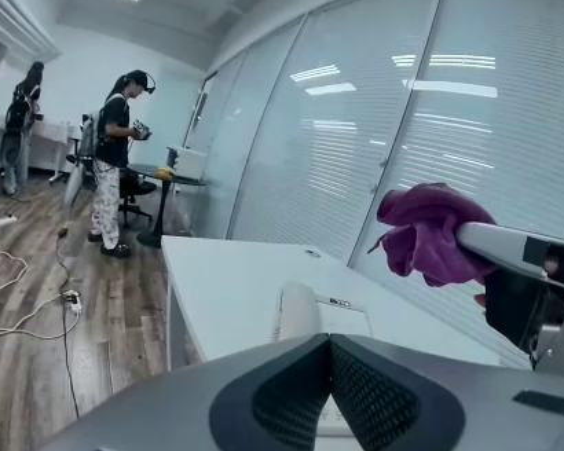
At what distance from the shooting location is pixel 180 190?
3.310 metres

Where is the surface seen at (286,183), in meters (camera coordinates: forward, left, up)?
(1.163, -0.023, 0.235)

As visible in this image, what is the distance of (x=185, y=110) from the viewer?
11.891ft

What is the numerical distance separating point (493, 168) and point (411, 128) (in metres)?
0.328

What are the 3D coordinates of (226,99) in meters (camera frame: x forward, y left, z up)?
(2.284, 0.697, 1.463)

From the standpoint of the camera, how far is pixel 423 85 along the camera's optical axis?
608mm

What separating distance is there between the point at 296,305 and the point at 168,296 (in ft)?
1.616

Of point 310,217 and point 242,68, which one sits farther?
point 242,68

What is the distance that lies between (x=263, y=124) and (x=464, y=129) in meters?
1.287

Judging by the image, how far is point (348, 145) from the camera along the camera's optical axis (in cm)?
85.6

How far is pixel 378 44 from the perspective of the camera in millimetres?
775

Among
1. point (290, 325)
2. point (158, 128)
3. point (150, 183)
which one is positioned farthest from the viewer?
point (158, 128)

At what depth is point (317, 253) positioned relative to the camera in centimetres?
81.8

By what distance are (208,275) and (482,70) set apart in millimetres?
1077

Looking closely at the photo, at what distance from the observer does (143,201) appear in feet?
9.960

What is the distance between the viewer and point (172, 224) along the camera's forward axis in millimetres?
2685

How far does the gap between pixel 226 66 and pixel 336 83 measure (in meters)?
2.602

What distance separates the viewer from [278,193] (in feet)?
3.969

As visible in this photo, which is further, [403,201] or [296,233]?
[296,233]

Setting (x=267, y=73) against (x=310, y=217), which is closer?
(x=310, y=217)

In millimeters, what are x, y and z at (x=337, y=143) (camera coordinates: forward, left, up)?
(906, -247, 383)

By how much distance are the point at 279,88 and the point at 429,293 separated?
156.0cm

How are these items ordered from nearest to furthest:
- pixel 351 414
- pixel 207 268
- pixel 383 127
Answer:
pixel 351 414, pixel 207 268, pixel 383 127
